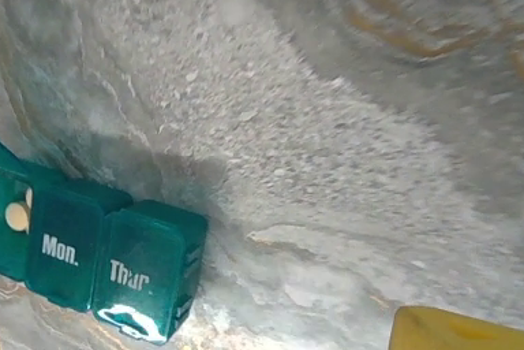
1. The camera is staying still. Which way should the pale pill at (12, 213) move so it's centred from side to side in the photo?
right
2. Judging by the camera view, is the pillbox at (85, 246) farther away than 4 centimetres from the gripper's fingertips, straight-line?
yes
